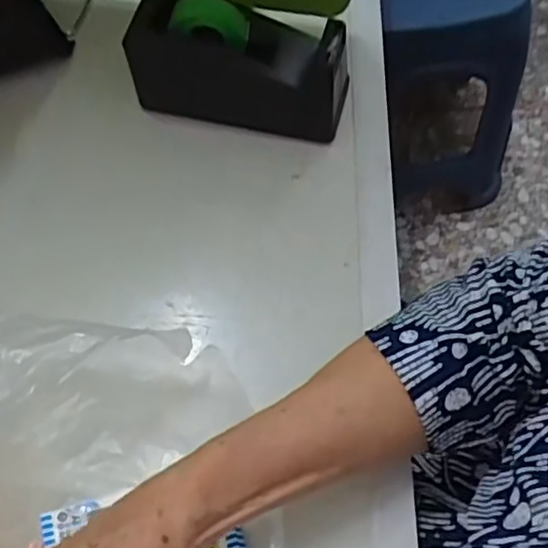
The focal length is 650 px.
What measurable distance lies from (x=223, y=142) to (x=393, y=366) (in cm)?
25.0

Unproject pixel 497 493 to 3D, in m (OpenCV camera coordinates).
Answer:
(0.116, 0.114, 0.336)

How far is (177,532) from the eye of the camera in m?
0.274

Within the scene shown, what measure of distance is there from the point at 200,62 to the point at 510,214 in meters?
0.910

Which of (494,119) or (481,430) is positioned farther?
(494,119)

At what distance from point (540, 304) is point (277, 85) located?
0.756 feet

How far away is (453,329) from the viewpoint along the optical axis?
1.086 ft

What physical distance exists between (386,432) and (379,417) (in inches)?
0.43

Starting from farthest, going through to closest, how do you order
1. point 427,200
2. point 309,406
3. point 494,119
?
point 427,200 → point 494,119 → point 309,406

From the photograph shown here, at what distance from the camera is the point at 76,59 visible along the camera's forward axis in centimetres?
53.6

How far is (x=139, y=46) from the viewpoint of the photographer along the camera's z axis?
1.490ft

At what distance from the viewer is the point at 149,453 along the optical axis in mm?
385

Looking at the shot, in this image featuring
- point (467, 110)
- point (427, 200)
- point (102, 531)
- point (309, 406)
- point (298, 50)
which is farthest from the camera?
point (467, 110)

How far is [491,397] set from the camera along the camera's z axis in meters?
0.336

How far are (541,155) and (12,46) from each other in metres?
1.088

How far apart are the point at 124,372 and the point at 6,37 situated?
284 millimetres

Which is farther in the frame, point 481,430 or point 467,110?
point 467,110

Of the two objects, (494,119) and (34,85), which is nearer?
(34,85)

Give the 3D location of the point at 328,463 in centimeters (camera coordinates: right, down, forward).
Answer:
(2.7, 9.4, 31.8)

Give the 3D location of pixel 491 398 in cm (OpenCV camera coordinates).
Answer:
(11.2, 6.4, 33.6)

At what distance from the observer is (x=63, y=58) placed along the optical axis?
0.534 m

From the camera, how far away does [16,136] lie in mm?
546

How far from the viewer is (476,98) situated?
1.381 meters
